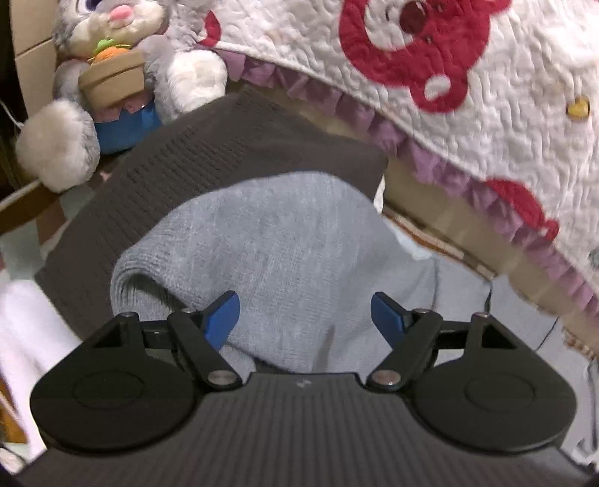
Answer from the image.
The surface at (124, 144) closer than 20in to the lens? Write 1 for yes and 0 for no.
1
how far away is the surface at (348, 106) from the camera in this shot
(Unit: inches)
15.9
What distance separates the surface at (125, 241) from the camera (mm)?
196
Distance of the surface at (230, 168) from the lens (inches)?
9.9
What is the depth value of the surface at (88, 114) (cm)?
25.4
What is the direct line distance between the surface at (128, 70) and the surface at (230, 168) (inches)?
8.6
